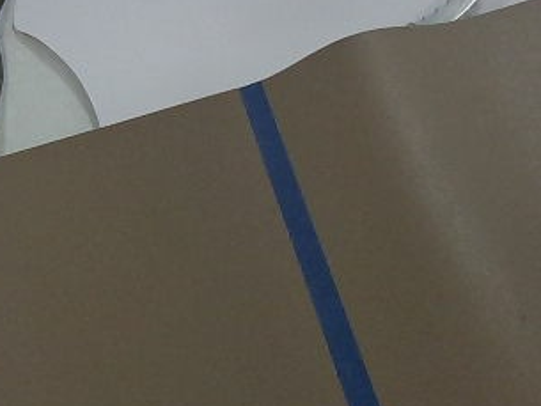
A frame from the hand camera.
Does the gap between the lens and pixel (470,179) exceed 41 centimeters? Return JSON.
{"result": false}
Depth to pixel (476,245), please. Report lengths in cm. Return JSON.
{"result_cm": 30.4}
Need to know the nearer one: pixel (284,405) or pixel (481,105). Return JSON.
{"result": "pixel (284,405)"}
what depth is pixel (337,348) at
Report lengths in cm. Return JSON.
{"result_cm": 29.0}
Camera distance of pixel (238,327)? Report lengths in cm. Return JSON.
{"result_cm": 29.8}
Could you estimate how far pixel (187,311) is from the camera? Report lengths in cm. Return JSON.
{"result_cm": 30.3}
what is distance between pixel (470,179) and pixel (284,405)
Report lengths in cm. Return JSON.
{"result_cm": 11.2}
